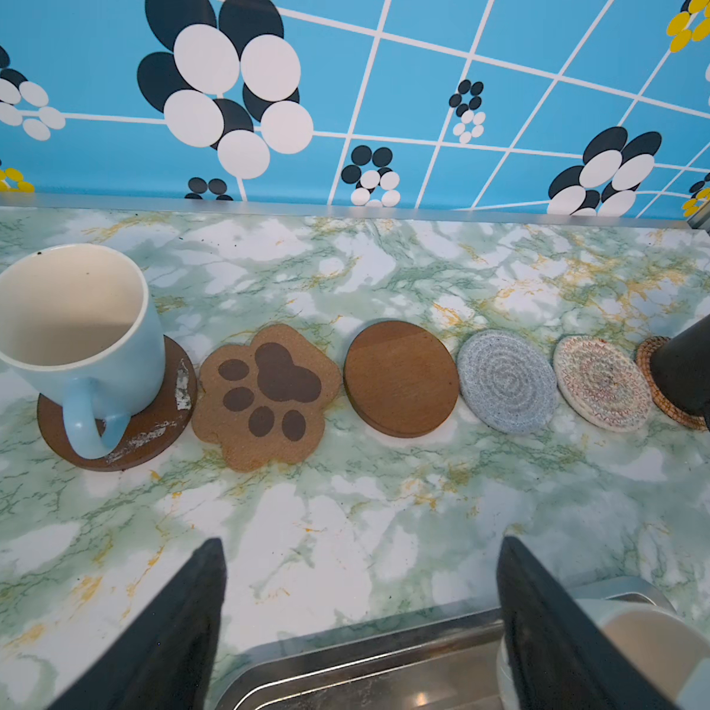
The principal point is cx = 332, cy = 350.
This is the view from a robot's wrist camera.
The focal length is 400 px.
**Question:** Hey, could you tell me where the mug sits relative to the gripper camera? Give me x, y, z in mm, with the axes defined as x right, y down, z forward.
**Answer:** (-200, -1, 283)

